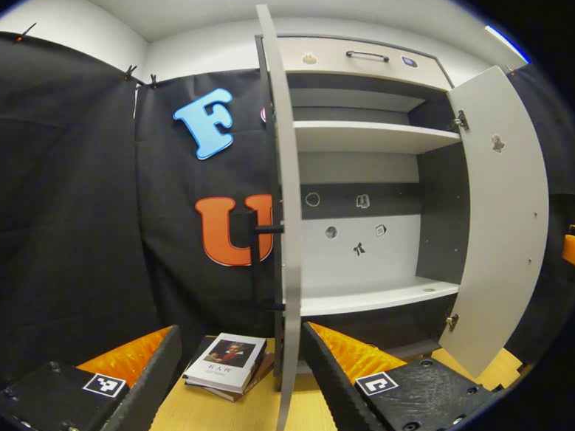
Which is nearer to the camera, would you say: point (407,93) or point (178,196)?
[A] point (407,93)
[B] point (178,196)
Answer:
A
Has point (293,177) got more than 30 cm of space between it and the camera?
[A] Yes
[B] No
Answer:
B
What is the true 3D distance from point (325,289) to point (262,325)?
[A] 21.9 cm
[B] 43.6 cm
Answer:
B
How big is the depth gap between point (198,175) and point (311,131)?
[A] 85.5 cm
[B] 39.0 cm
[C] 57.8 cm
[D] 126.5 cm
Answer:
B
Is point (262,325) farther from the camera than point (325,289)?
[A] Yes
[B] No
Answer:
A
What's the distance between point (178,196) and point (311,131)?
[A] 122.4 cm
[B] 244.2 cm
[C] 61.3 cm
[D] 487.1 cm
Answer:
C
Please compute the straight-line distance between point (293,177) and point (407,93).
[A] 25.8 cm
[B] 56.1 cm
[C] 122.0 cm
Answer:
B
